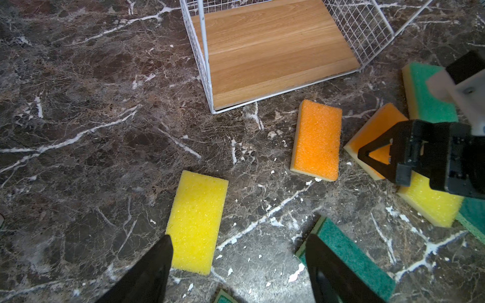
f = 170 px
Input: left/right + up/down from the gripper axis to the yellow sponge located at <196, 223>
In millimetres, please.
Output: It's 53 mm left and 102 mm down.
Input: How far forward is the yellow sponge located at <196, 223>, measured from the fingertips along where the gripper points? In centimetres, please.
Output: Close to 10.2 cm.
